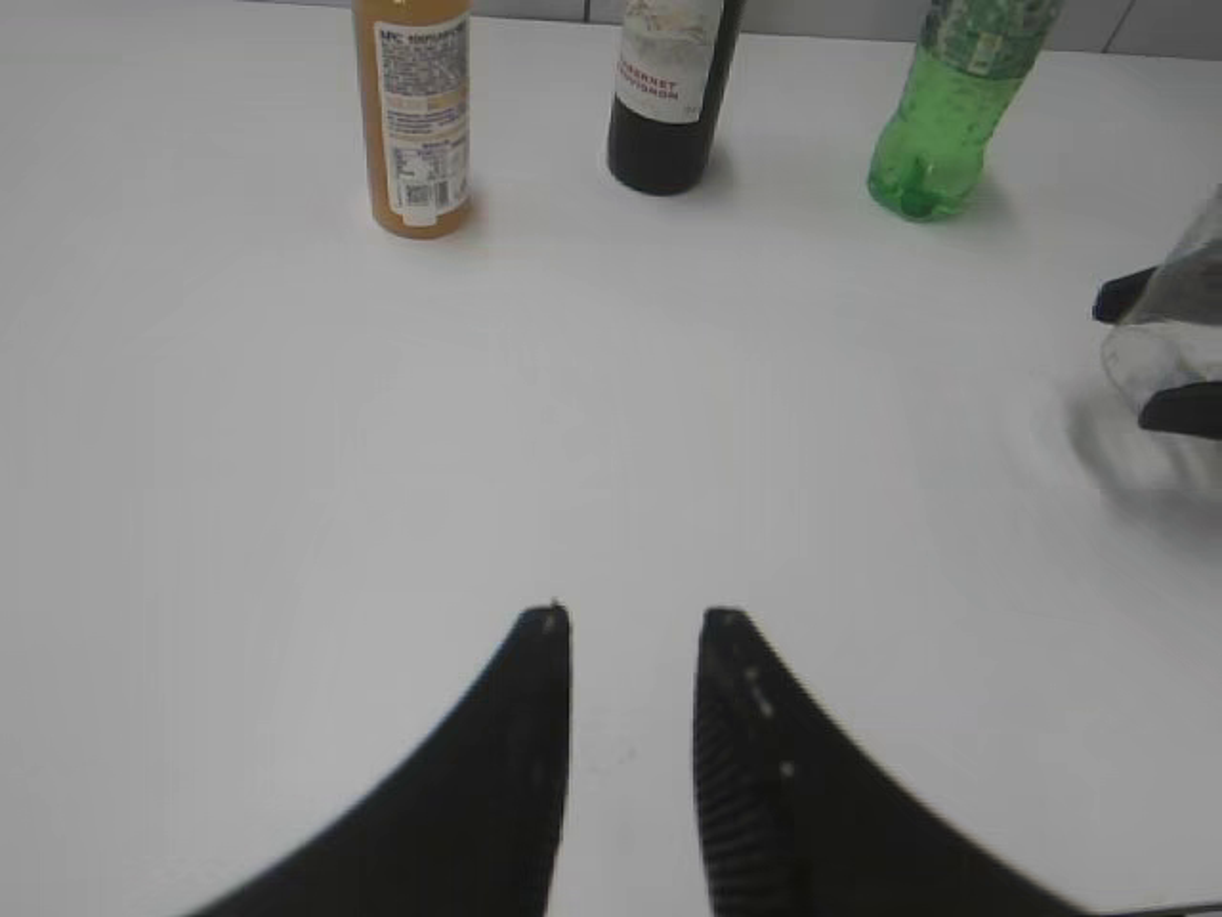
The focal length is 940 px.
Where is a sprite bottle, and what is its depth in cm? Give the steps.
Position in the image: (946, 106)
Opposite edges: (910, 74), (1001, 118)
Size in pixels = sqrt((1001 - 910)^2 + (118 - 74)^2) = 101 px
Actual size: about 5.3 cm
Depth = focal length * actual size / size in pixels = 940 * 5.3 / 101 = 49.3 cm
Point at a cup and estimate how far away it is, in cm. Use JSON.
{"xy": [1169, 325], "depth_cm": 35.9}
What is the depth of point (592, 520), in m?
0.38
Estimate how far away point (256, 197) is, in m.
0.48
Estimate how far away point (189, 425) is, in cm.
38.7
